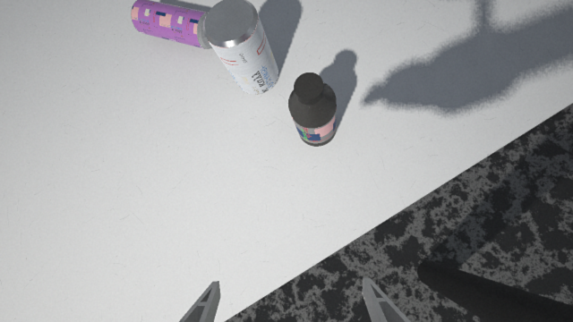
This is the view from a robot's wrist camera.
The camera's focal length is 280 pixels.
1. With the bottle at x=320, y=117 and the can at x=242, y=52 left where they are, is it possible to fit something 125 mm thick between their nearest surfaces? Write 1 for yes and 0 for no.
0
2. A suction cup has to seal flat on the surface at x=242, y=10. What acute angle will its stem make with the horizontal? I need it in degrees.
90
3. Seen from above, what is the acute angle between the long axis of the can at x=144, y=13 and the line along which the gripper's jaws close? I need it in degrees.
22
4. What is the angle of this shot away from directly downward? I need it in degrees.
17
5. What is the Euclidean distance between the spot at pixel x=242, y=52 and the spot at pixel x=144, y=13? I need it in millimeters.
229
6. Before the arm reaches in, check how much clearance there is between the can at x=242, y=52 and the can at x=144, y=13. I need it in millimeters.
60
